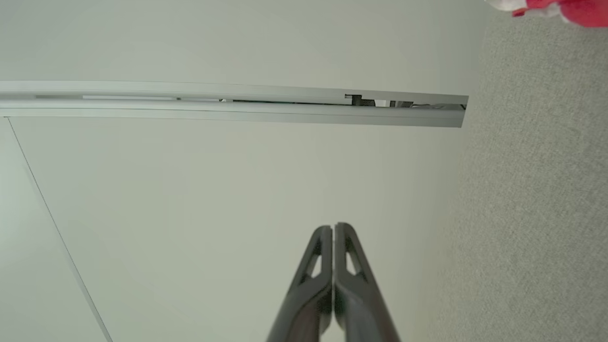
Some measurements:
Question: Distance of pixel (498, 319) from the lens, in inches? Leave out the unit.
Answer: 9.4

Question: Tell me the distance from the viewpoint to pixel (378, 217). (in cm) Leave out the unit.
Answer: 75.4

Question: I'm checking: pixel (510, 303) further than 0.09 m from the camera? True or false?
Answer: true

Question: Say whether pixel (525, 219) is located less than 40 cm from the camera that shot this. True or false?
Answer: true

